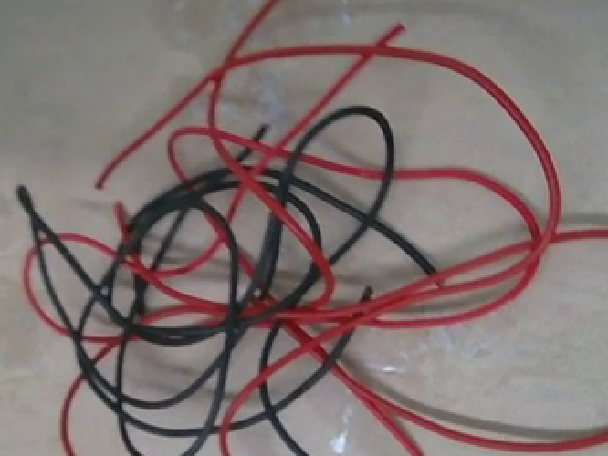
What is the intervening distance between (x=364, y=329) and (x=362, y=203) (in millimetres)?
47

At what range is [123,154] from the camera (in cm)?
30.7

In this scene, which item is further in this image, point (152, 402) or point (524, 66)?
point (152, 402)

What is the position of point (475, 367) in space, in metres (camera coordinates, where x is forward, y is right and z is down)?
(0.257, 0.059, 0.049)

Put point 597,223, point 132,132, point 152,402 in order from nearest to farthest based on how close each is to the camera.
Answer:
point 597,223, point 152,402, point 132,132

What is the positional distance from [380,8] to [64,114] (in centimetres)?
14.5

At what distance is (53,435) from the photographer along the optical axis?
316 mm

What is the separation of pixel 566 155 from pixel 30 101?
22.8cm

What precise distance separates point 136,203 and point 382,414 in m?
0.134

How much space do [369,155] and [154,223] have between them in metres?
0.092

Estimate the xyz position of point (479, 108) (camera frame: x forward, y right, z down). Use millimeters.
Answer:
(260, 59, -41)

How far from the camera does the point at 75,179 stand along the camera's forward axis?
1.033 ft

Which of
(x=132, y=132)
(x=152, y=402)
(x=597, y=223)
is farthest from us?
(x=132, y=132)

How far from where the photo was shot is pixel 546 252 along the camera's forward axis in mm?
251

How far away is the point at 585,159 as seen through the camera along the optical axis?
24.9 cm

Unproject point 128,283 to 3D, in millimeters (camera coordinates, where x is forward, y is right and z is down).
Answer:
(304, -76, 24)

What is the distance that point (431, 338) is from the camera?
0.262m

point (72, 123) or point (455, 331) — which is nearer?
point (455, 331)

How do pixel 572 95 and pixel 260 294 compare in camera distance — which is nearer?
pixel 572 95

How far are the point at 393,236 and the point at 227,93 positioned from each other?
89 mm

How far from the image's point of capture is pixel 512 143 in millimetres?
256

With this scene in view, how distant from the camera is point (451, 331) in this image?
260 millimetres

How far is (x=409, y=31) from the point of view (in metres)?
0.268
